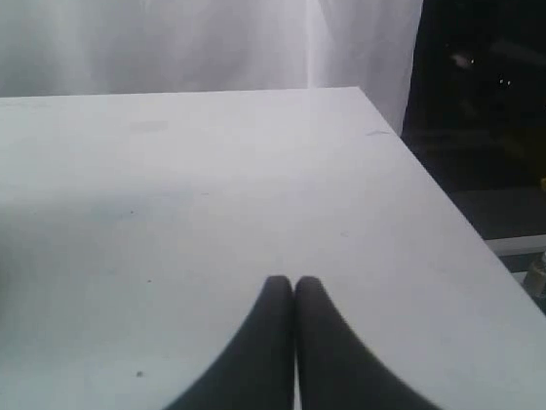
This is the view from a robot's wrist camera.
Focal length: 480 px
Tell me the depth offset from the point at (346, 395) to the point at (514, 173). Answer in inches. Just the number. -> 73
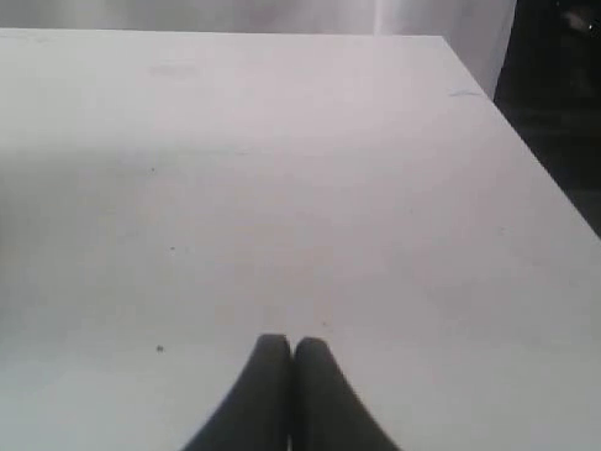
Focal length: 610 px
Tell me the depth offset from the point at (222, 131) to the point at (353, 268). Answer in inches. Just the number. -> -5
